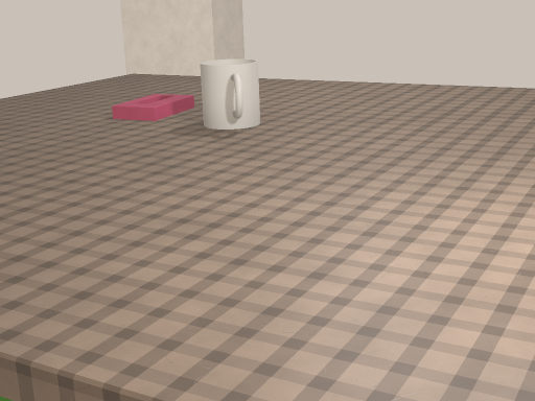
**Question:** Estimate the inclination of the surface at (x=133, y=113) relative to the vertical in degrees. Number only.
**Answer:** 0

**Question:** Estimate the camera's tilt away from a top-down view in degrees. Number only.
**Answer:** 73

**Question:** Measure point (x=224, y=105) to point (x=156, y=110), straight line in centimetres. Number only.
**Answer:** 14.1

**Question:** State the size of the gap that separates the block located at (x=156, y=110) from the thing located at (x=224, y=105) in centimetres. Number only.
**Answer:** 8.5

